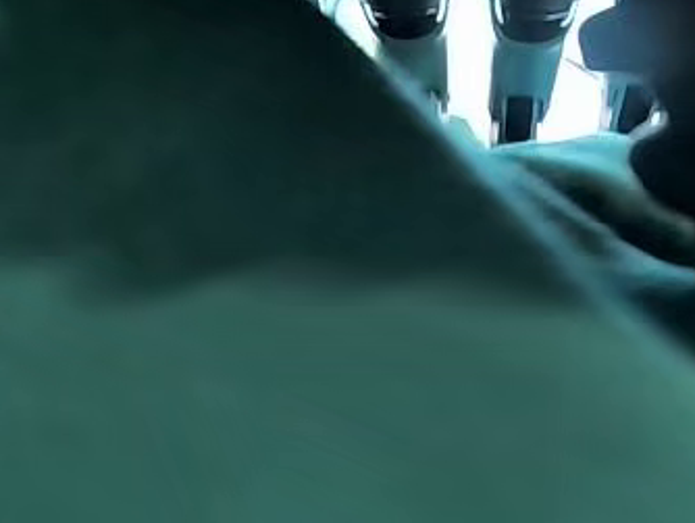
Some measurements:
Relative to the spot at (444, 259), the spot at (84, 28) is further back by 1.0 in.
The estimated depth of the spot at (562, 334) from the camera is 2.5 in.
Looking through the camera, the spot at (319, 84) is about 3.0 in away.
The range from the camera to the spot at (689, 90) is 2.6 in.
